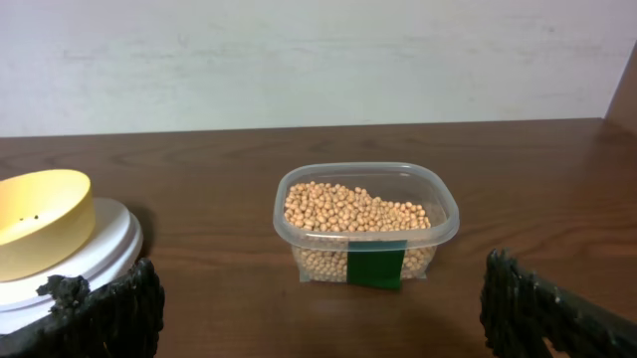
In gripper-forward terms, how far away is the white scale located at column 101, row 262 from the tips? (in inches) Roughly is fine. Approx. 6 in.
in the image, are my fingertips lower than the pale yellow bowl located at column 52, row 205 Yes.
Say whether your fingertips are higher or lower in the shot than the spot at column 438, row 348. In the shot, the fingertips appear higher than the spot at column 438, row 348.
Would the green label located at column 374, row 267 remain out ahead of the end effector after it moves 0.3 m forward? No.
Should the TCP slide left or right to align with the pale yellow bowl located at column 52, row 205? Left, no doubt.
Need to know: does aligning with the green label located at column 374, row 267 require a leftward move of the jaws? No.
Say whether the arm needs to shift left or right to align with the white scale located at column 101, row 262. Looks like left.
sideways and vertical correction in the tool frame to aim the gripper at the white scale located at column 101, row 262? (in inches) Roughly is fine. It's 7 in left and 4 in down.
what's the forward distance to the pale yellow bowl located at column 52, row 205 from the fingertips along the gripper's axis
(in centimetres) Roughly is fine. I'd say 21 cm.
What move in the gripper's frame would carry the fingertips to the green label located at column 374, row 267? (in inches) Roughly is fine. Go 2 in right, 4 in down and 6 in forward.
